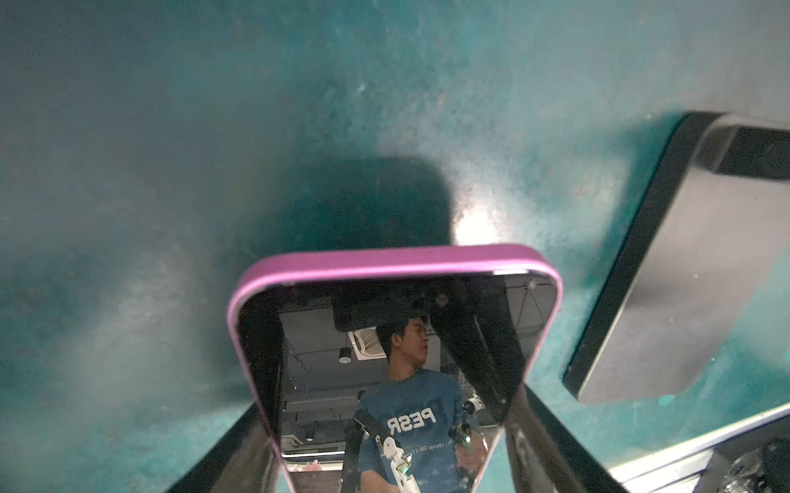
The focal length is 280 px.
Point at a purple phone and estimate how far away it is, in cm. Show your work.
Pixel: (388, 344)
Endpoints: (246, 376), (530, 366)
Apparent size = sqrt((530 - 246)^2 + (376 - 366)^2) = 284 px
Real size: about 7.1 cm
Distance from the camera = focal length * real size / apparent size = 280 * 7.1 / 284 = 7.0 cm
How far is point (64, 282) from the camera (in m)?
0.07
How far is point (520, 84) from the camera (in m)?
0.07
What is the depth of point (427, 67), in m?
0.07
